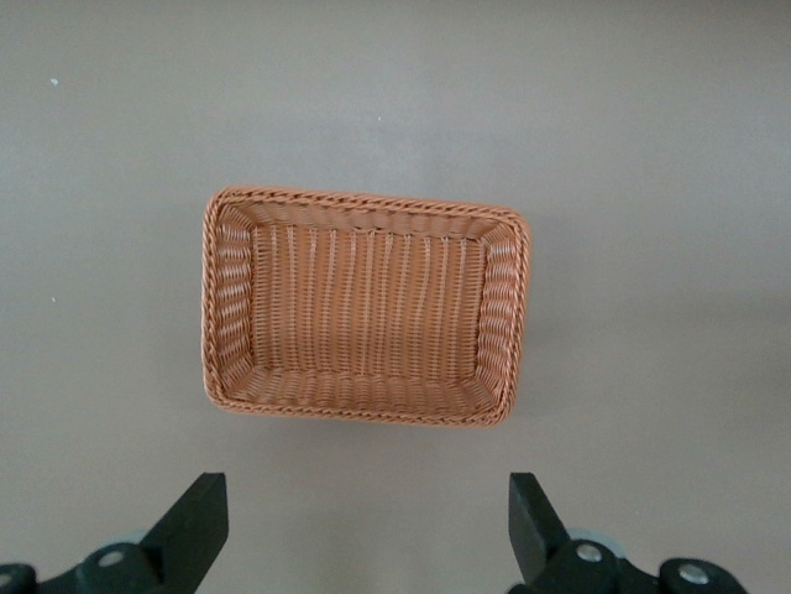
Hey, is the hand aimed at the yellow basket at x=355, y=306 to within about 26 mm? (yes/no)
No.

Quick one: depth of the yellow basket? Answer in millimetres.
About 569 mm.

